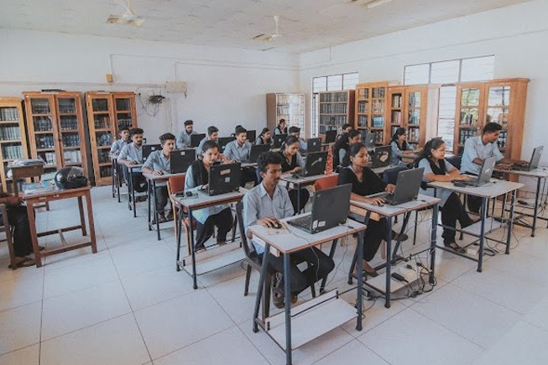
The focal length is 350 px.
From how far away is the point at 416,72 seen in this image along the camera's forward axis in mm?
7499

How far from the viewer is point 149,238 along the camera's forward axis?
4.43 meters

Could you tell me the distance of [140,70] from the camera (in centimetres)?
814

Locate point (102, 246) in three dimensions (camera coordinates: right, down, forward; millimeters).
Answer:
(-2044, 761, 4208)

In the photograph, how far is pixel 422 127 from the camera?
22.8 feet

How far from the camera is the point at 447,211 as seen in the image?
152 inches

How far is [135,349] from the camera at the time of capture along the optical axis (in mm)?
2370

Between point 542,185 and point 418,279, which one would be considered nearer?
point 418,279

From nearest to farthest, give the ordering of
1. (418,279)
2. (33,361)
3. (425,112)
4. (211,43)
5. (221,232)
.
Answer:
(33,361)
(418,279)
(221,232)
(425,112)
(211,43)

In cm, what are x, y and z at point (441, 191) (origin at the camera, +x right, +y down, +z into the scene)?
(181, 10, 381)

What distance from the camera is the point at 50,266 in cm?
369

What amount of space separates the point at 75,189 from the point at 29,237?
0.79 m

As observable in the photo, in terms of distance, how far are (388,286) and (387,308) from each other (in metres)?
0.17

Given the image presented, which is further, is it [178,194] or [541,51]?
[541,51]

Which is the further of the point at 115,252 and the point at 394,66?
the point at 394,66

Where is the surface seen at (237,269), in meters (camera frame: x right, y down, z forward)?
(-0.36, 0.87, 3.51)

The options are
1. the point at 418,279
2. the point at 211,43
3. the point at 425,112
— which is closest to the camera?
the point at 418,279

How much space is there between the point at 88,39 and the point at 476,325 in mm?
8355

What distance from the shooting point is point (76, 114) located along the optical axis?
7221mm

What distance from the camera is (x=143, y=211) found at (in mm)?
5634

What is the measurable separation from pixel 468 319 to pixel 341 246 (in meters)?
1.65

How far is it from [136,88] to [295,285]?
721 cm

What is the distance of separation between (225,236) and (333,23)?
16.1 ft
